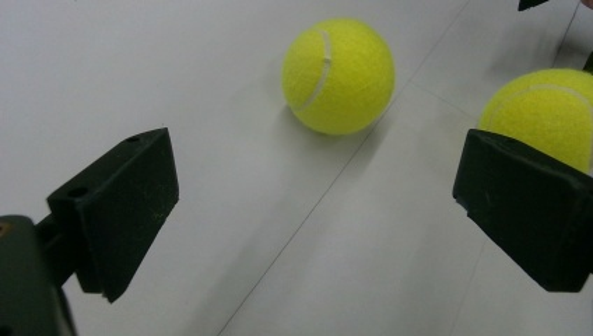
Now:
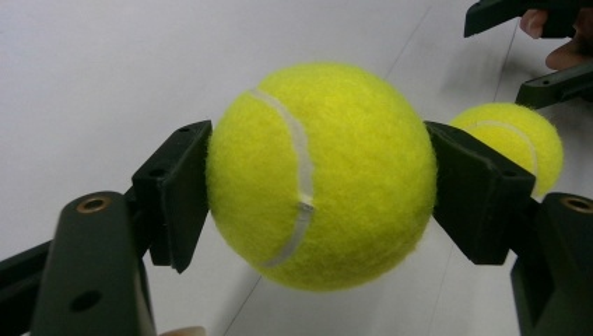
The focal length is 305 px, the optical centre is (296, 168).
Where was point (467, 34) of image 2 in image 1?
[522, 7]
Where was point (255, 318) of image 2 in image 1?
[295, 260]
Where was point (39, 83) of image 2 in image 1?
[107, 42]
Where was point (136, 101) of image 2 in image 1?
[191, 61]
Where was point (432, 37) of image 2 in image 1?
[482, 16]
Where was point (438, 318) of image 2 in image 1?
[476, 281]
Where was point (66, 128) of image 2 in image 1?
[129, 81]
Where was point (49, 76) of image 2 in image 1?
[116, 36]
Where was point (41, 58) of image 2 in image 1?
[109, 21]
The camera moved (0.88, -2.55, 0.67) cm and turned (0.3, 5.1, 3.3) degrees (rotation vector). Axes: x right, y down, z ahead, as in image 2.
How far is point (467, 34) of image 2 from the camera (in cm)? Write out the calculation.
In image 1: (522, 7)
Lens distortion: small
Corrected for the turn = (522, 7) rotated by (-0.3, -5.1, -3.3) degrees = (473, 7)
Shift in y = 7 - 34 = -27 px
Pixels from centre = 7 - 168 = -161 px
Depth = (focal length * move down - pixels from centre * move ahead) / shift = (305 * (-2.55) - (-161) * 0.67) / (-27) = (-777.75 - (-107.87)) / (-27) = -669.88 / (-27) = 24.8 cm
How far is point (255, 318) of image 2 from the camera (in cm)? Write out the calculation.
In image 1: (295, 260)
Lens distortion: small
Corrected for the turn = (295, 260) rotated by (-0.3, -5.1, -3.3) degrees = (273, 263)
Shift in y = 263 - 318 = -55 px
Pixels from centre = 263 - 168 = 95 px
Depth = (focal length * move down - pixels from centre * move ahead) / shift = (305 * (-2.55) - 95 * 0.67) / (-55) = (-777.75 - 63.65) / (-55) = -841.4 / (-55) = 15.3 cm
